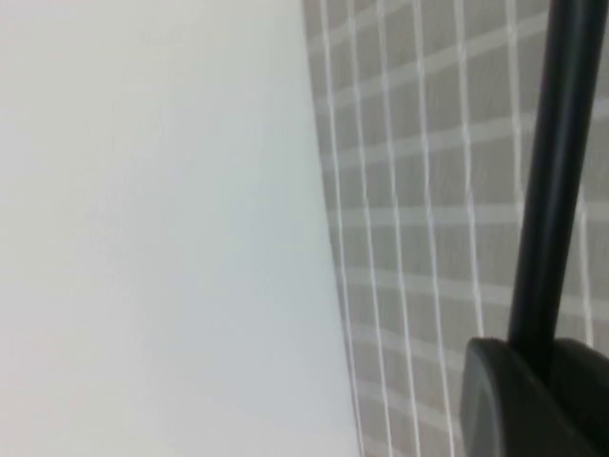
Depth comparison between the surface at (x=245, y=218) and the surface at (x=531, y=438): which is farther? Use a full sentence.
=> For the surface at (x=245, y=218) versus the surface at (x=531, y=438), the deeper object is the surface at (x=245, y=218).
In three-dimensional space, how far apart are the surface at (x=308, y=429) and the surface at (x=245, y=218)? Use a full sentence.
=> The Euclidean distance from the surface at (x=308, y=429) to the surface at (x=245, y=218) measures 7.9 inches.
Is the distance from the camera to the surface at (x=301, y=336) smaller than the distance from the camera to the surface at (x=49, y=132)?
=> no
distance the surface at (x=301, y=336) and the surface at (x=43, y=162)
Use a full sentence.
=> A straight line from the surface at (x=301, y=336) to the surface at (x=43, y=162) would be 10.1 inches long.
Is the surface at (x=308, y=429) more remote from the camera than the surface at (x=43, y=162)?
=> yes
